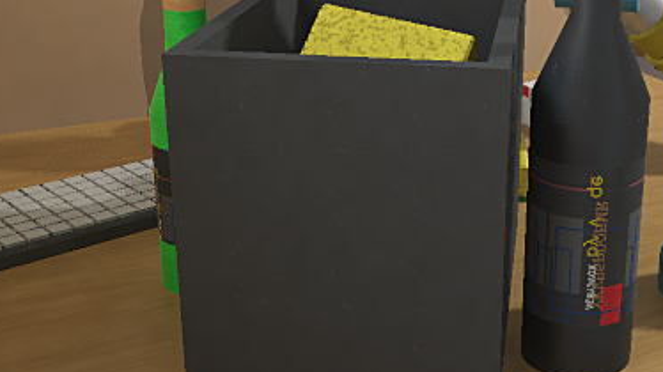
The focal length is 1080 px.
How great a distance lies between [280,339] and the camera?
0.688 metres

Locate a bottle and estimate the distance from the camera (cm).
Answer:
[585,174], 64.7 cm

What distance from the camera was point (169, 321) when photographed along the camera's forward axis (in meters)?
0.802

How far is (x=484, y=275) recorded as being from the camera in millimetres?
645

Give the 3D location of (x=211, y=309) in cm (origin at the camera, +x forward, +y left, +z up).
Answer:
(69.0, 7.3, -7.6)

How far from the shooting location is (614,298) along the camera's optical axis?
68.0 centimetres

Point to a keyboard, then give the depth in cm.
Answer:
[18, 225], 93.2 cm

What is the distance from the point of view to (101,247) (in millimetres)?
929

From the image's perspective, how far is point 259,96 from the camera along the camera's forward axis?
0.633 metres

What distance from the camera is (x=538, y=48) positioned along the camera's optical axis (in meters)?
1.493

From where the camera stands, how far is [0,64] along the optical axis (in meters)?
1.247

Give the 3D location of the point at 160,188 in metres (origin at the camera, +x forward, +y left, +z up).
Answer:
(0.819, 0.123, -0.002)
